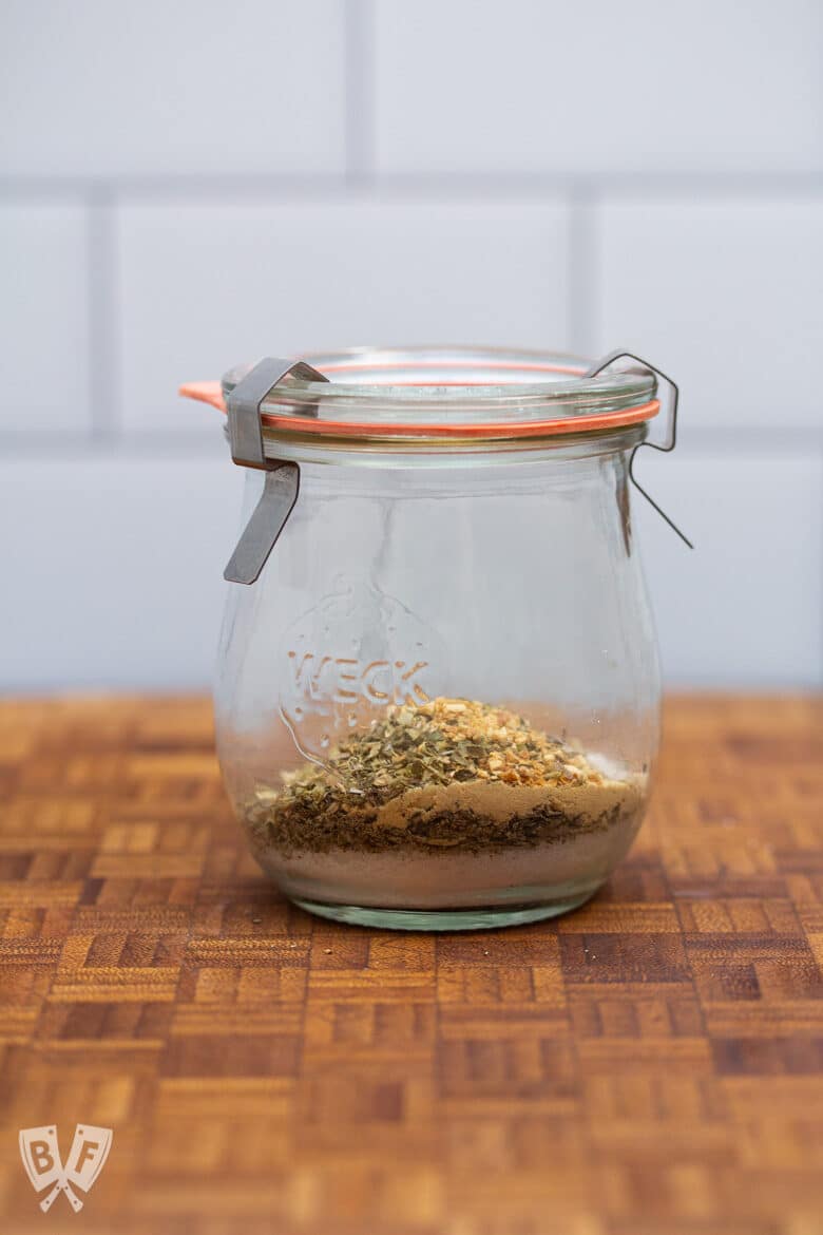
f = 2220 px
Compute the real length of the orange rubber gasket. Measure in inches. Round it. 3
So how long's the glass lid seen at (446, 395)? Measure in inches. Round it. 3
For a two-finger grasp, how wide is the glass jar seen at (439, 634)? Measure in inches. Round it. 3
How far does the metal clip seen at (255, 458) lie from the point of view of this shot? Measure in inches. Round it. 14
